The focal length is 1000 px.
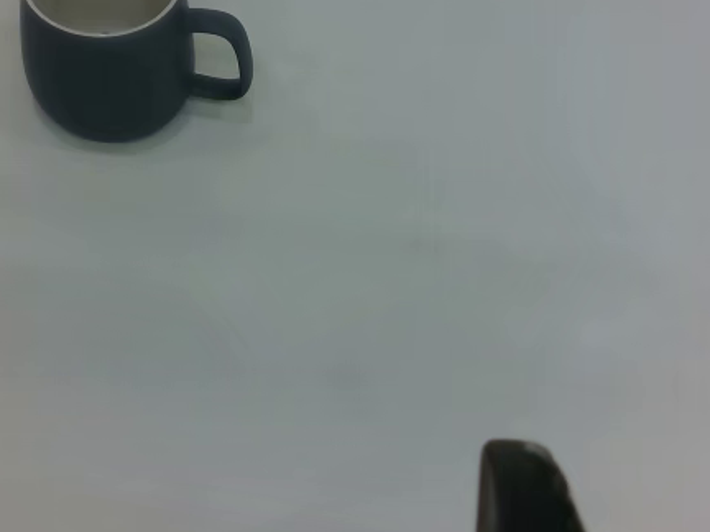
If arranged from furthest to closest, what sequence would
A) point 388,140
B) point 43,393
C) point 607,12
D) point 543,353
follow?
point 607,12 → point 388,140 → point 543,353 → point 43,393

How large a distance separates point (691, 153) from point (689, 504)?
215 mm

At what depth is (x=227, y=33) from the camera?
54.7 cm

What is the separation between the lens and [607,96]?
62.4 centimetres

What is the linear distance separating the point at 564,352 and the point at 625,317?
4.2 cm

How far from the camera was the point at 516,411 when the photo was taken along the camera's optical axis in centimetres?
51.6

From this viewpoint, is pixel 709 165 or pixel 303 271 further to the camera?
pixel 709 165

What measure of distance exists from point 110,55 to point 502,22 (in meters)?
0.27

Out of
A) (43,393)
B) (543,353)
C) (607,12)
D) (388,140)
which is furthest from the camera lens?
(607,12)

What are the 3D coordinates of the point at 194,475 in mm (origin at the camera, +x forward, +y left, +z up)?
(475, 76, -100)

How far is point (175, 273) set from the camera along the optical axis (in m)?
0.52

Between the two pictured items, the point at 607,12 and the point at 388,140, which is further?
the point at 607,12

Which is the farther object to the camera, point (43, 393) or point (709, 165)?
point (709, 165)

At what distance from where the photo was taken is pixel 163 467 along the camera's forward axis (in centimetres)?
47.5

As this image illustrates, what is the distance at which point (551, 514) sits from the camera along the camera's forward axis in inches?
4.16

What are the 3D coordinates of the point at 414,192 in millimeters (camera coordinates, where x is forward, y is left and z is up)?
(571, -34, 42)

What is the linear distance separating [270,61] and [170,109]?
79mm

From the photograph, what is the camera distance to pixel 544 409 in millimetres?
519

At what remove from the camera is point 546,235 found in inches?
22.41

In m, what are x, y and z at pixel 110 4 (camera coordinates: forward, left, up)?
(0.548, 0.136, 0.147)

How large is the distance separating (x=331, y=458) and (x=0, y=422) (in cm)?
16.0

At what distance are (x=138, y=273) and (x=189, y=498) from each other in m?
0.12

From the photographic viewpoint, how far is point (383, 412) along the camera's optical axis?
0.51 metres
